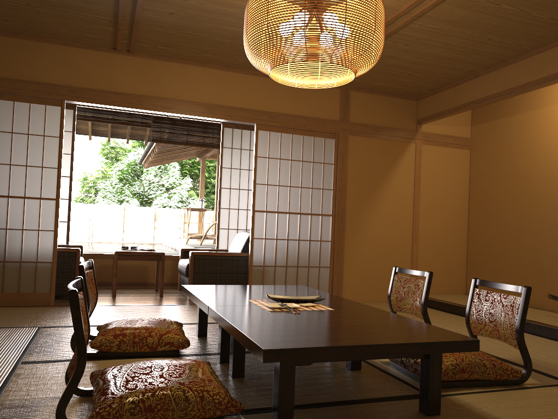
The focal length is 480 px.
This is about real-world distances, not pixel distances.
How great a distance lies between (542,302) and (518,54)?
2.53 meters

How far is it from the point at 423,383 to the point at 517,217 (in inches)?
153

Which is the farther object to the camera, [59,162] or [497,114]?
[497,114]

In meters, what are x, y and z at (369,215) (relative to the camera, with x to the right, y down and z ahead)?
(1.06, -0.04, 5.67)

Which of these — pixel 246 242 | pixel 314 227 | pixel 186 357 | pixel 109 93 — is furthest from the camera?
pixel 314 227

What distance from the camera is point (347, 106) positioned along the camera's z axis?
5.58 metres

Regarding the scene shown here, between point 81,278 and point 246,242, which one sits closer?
point 81,278

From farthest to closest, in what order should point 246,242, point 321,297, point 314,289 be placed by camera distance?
point 246,242
point 314,289
point 321,297

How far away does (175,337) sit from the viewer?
2.93m

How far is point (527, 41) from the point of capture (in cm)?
412

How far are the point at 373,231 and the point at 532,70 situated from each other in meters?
2.32

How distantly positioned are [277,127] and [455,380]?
11.3 feet

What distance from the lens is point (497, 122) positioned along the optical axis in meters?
5.78

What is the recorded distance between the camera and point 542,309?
16.6 ft

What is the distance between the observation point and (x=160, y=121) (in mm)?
6575

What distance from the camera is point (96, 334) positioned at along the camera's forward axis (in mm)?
3450

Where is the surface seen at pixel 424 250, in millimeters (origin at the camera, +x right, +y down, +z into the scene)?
(1791, 380, 5935)

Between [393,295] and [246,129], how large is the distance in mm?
3836

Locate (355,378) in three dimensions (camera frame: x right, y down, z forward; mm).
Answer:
(421, 880, 2674)

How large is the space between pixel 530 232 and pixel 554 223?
31cm

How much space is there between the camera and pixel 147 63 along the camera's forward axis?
4834mm

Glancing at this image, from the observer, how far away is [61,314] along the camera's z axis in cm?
413

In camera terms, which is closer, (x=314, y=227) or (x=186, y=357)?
(x=186, y=357)
